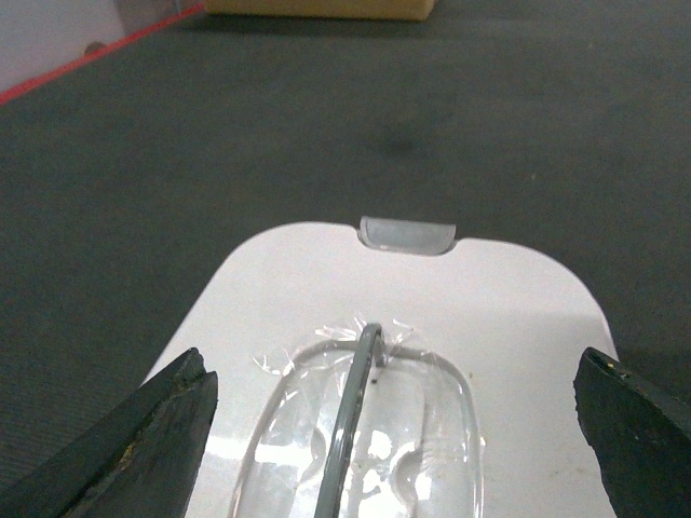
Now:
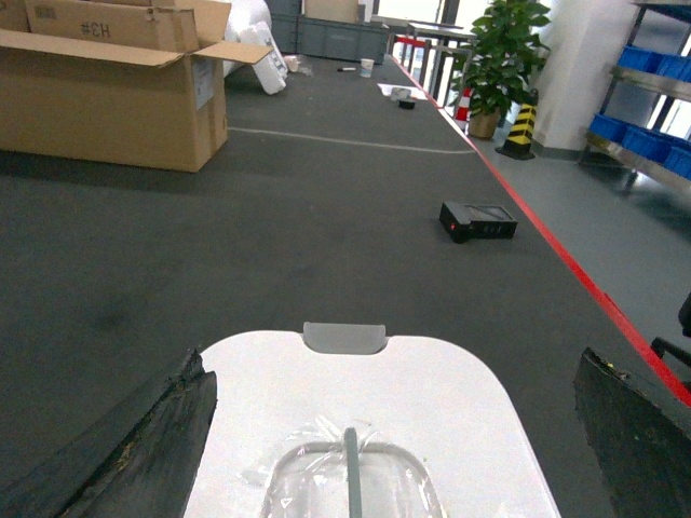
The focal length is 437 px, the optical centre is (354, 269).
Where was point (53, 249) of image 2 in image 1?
[301, 85]
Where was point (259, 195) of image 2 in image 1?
[514, 37]
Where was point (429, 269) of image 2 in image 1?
out of view
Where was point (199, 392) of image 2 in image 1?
on the gripper
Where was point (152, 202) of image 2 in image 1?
[389, 45]
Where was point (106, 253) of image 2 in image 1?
[360, 87]
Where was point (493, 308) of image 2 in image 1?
out of view
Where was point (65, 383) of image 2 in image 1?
[374, 206]
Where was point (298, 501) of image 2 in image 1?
moved
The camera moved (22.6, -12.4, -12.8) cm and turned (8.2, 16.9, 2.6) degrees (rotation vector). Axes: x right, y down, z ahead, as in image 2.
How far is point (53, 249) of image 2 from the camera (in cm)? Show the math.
Match in image 1: (301, 85)
Lens distortion: small
Without the rotation = (301, 85) rotated by (-8.2, -16.9, -2.6) degrees = (160, 149)
Shift in x = 160 − 53 = 107 px
Pixels from centre = 160 − 354 = -194 px
Depth = (focal length × move right − pixels from centre × move ahead) / shift = (437 × 22.6 − (-194) × (-12.8)) / 107 = (9876.2 − 2483.2) / 107 = 7393 / 107 = 69.1 cm
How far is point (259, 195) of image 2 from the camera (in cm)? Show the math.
Match in image 1: (514, 37)
Lens distortion: small
Without the rotation = (514, 37) rotated by (-8.2, -16.9, -2.6) degrees = (365, 119)
Shift in x = 365 − 259 = 106 px
Pixels from centre = 365 − 354 = 11 px
Depth = (focal length × move right − pixels from centre × move ahead) / shift = (437 × 22.6 − 11 × (-12.8)) / 106 = (9876.2 − (-140.8)) / 106 = 10017 / 106 = 94.5 cm
